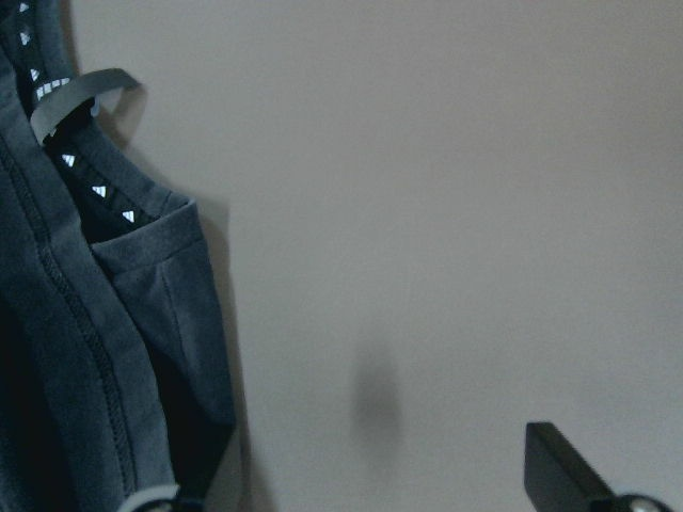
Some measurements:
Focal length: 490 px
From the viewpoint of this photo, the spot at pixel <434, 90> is twenty-two centimetres away.
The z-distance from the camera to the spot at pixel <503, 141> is twenty-one centimetres.
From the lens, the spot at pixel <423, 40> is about twenty-three centimetres away.
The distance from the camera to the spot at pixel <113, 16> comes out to twenty-three centimetres.
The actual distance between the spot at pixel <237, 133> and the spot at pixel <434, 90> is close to nine centimetres.
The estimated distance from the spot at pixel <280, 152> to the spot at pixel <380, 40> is seven centimetres.
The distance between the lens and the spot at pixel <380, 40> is twenty-three centimetres.
